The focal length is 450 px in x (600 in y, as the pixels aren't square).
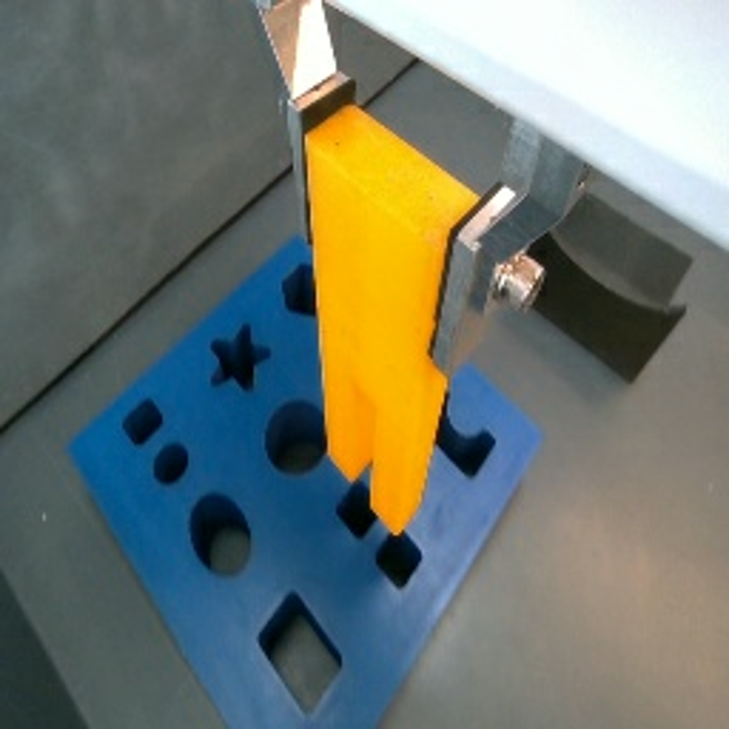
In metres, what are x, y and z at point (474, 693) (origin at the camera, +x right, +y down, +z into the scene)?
(0.075, 0.155, 0.281)

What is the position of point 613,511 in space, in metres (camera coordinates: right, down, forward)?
(0.194, 0.081, 0.333)

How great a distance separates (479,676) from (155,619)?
21.5cm

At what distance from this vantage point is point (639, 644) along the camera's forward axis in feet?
0.968

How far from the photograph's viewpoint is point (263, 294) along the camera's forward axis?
0.349 m

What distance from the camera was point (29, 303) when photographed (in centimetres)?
35.2

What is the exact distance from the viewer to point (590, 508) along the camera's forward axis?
33.4 cm

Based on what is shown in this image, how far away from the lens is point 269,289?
0.352 metres

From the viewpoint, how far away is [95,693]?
0.276 metres

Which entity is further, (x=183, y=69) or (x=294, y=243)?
(x=183, y=69)

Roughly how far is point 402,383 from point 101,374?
0.317 metres

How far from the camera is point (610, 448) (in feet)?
1.167

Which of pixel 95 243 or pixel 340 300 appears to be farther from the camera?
pixel 95 243

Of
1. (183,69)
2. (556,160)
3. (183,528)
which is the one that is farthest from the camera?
(183,69)

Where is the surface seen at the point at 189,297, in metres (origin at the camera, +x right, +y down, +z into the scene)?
(-0.153, -0.048, 0.410)

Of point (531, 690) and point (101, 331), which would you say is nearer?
point (531, 690)

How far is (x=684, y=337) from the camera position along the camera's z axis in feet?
1.328

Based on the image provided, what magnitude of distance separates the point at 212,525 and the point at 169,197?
0.236 m

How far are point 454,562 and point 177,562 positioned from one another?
16.4 cm

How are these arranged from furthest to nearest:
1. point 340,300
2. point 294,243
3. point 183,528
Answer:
point 294,243, point 183,528, point 340,300

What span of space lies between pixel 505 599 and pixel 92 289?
1.233 feet

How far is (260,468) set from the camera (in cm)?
28.9

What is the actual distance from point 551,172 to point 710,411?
1.252 ft
